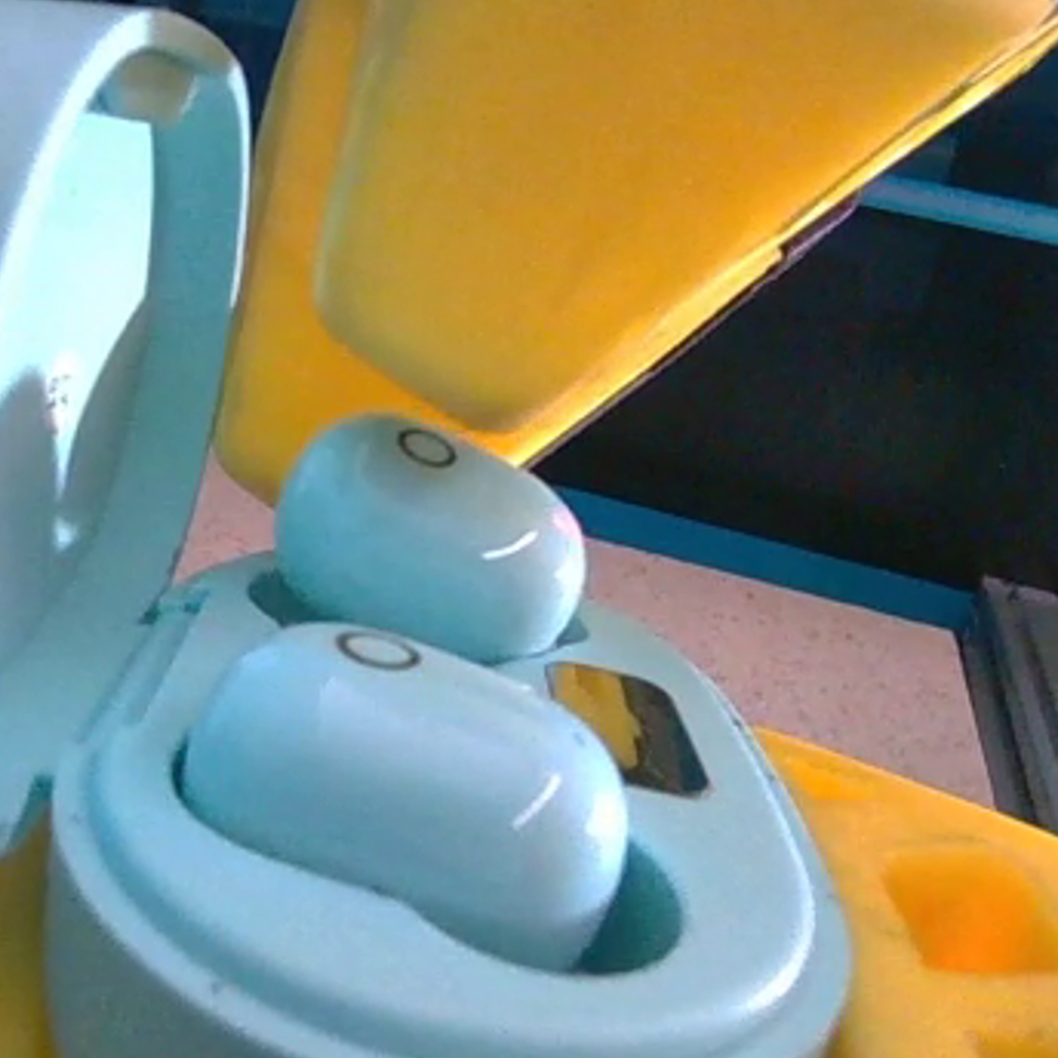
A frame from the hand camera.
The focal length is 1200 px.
<question>Compared with the seated earbud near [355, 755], is the lid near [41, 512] further right or left in the photo?</question>
<answer>left</answer>
<question>Does the seated earbud measure more than 2.7 centimetres in width? Reply YES or NO.</question>
<answer>NO</answer>
